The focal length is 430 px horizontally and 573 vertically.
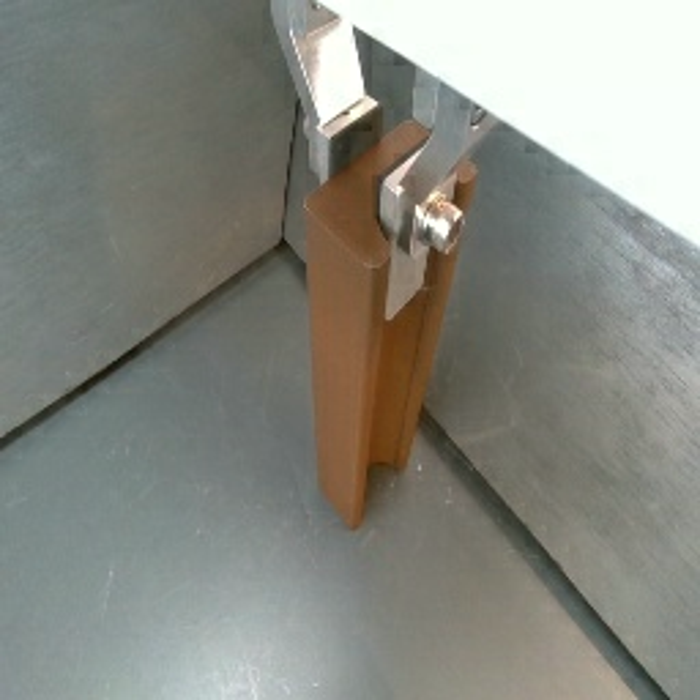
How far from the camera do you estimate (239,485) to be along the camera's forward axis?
240 millimetres

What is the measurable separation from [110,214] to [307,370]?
0.458 ft

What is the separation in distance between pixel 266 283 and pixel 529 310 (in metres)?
0.175

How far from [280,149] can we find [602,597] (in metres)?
0.283

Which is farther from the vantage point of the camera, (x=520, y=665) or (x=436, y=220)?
(x=520, y=665)

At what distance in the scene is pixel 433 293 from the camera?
168mm

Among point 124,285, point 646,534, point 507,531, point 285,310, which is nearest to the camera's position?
point 646,534

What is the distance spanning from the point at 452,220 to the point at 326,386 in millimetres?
83

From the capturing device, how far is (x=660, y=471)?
19.5 cm

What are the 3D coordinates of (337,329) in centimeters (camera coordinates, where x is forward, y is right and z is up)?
(15.0, -0.1, 0.6)

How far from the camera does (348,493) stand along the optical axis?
214 mm

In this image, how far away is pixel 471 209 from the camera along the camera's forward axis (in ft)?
0.807

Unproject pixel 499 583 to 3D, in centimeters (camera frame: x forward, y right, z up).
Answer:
(22.1, 8.2, -9.0)

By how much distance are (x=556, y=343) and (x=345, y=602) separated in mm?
147

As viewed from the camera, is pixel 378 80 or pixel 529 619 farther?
pixel 378 80

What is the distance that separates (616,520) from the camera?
20.3 centimetres

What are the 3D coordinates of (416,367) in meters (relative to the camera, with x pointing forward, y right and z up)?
(0.197, 0.035, -0.005)

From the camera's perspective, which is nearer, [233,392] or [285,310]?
[233,392]

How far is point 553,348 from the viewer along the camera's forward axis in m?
0.220

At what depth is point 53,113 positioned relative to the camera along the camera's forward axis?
24.0cm

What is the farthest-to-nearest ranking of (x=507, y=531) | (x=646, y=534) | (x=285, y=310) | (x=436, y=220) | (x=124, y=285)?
(x=285, y=310) > (x=124, y=285) > (x=507, y=531) > (x=646, y=534) > (x=436, y=220)

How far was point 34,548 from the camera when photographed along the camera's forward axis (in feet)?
0.723

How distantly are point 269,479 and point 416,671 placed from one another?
0.345ft
